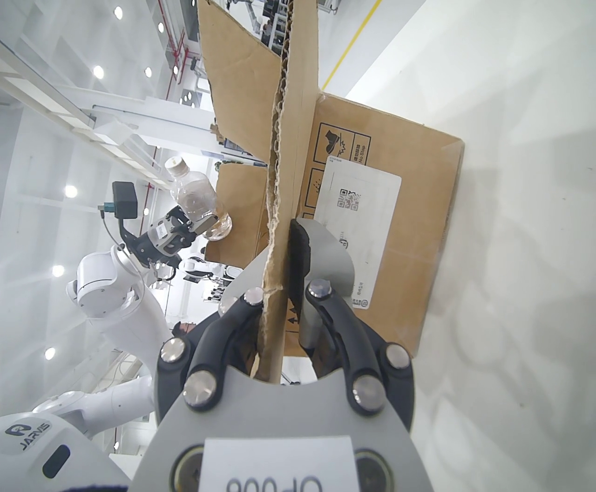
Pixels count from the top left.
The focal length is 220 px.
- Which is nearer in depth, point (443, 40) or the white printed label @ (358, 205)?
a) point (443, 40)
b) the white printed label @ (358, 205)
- b
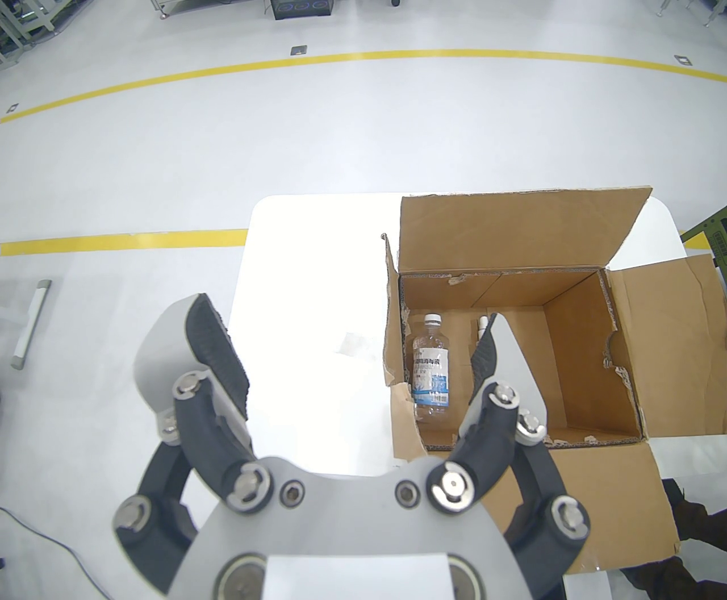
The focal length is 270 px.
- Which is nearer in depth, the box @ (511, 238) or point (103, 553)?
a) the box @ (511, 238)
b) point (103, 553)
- a
